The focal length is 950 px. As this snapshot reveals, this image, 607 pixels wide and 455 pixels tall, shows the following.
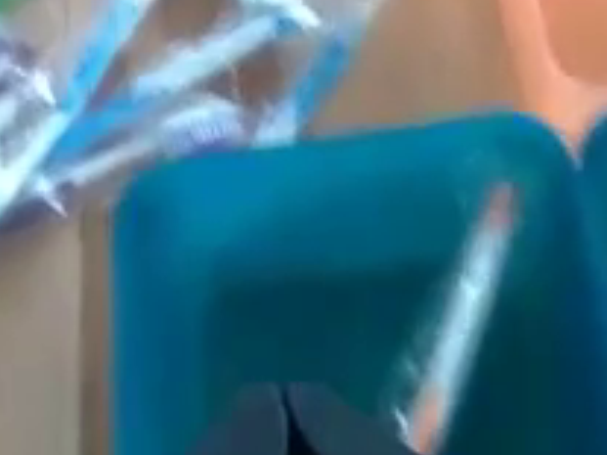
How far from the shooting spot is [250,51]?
357 millimetres

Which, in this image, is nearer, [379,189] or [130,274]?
[130,274]

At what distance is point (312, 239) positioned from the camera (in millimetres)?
303

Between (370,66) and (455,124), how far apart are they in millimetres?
97

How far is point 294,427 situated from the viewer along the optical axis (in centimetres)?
9.1

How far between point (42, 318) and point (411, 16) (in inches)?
6.91

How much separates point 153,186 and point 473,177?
90 millimetres

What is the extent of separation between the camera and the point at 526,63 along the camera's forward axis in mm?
348

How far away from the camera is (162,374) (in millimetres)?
275

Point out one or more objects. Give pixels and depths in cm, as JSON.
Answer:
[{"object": "teal bins", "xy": [297, 306], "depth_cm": 31.1}]

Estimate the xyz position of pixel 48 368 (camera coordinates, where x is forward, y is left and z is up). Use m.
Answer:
(0.310, 0.086, -0.047)

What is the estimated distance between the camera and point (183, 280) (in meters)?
0.304

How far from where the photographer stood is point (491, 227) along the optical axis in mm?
268

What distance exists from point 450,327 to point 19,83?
7.48 inches

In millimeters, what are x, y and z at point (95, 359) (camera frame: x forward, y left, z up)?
(311, 70, -44)

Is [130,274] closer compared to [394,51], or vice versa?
[130,274]

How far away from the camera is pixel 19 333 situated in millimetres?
318
